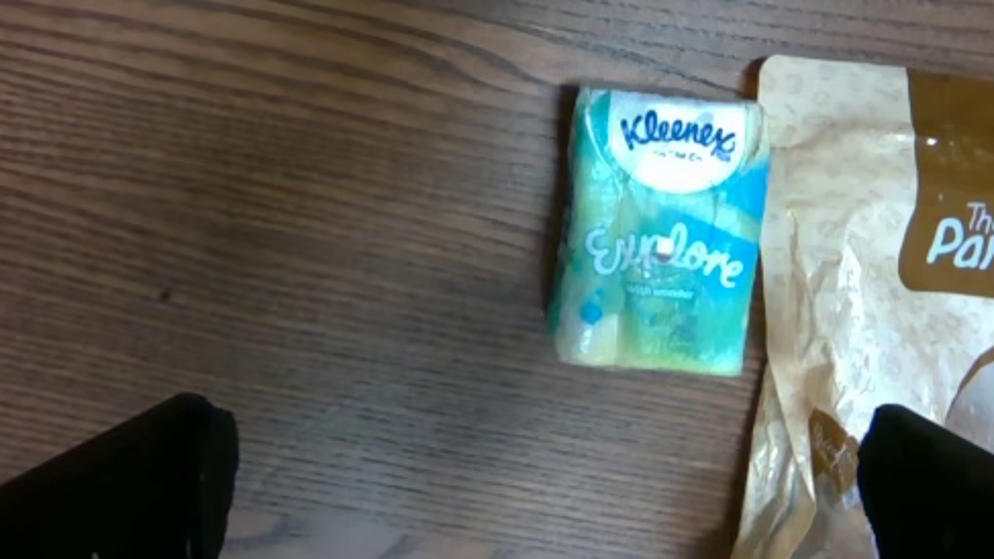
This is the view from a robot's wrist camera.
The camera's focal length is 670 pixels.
What lateral offset separates the packet at (976, 241) from the gripper's fingertips? Report lengths in metres. 0.123m to the right
By how much should the gripper move forward to bring its tips level with the packet at (976, 241)? Report lengths in metres. about 0.090m
